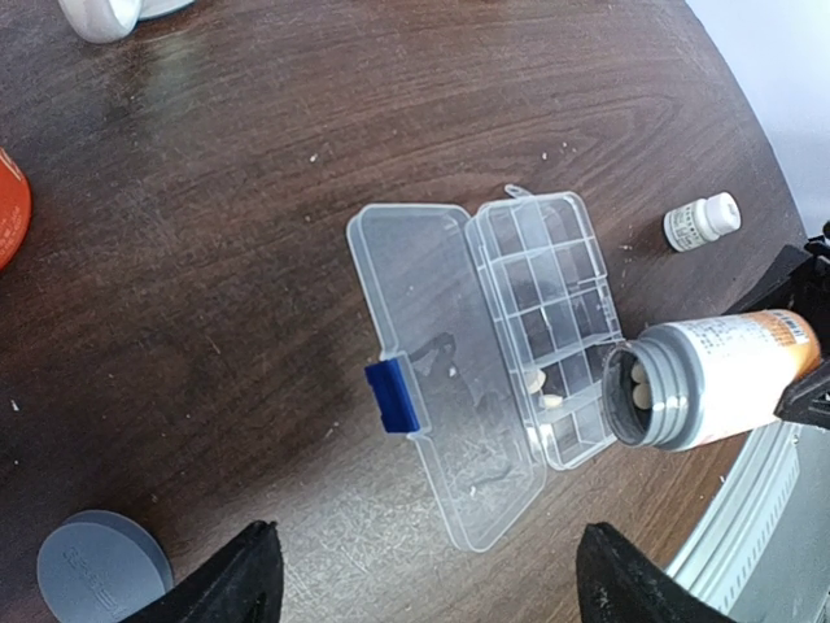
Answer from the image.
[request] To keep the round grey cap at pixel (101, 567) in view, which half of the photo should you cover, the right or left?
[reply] right
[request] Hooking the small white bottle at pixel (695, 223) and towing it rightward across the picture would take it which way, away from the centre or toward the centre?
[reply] away from the centre
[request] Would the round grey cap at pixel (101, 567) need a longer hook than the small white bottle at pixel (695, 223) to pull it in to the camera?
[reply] no
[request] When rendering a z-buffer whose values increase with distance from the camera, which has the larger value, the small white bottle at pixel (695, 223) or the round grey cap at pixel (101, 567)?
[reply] the small white bottle
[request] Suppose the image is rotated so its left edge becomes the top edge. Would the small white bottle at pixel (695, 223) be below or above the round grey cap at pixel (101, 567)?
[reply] below
